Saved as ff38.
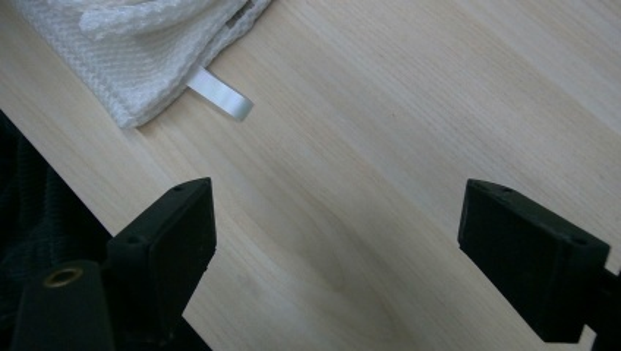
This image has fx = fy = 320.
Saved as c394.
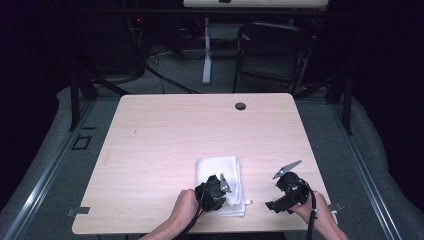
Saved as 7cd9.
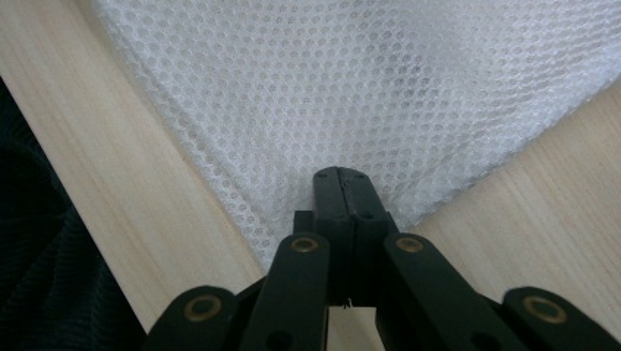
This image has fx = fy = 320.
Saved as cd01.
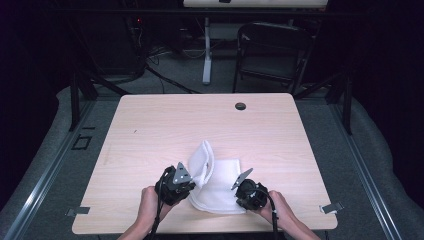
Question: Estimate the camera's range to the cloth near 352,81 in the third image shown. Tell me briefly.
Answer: About 11.6 cm from the camera.

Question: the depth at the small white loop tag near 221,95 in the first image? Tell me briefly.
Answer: Around 15.1 cm.

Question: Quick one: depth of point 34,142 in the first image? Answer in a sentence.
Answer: Its depth is about 16.1 cm.

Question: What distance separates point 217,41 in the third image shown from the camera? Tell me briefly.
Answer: Depth: 11.8 cm.

